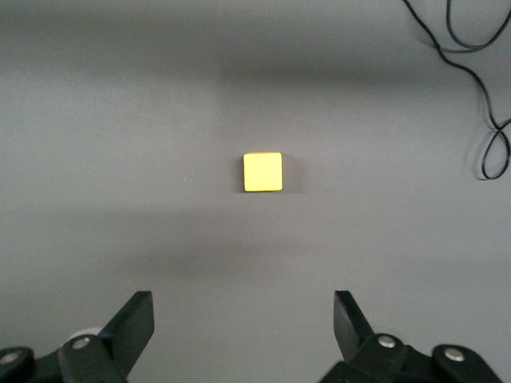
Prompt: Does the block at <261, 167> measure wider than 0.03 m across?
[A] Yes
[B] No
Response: [A]

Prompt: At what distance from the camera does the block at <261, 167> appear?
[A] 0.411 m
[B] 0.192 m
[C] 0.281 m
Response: [A]

